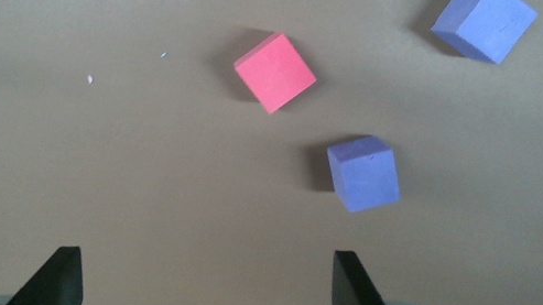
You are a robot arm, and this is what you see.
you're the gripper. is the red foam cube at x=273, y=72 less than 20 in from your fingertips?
Yes.
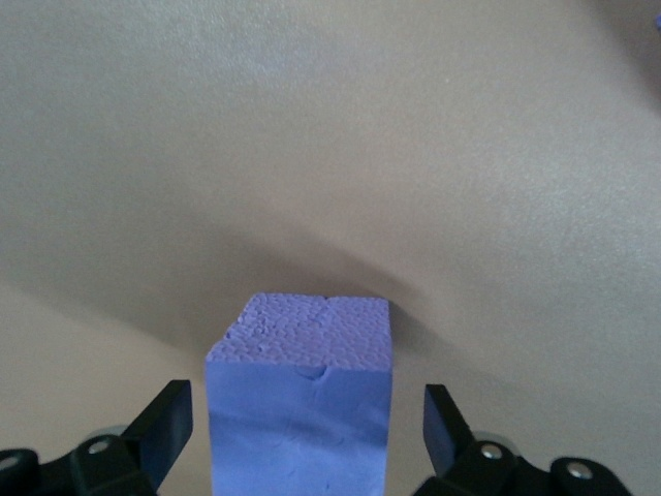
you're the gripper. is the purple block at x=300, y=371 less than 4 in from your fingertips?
Yes.
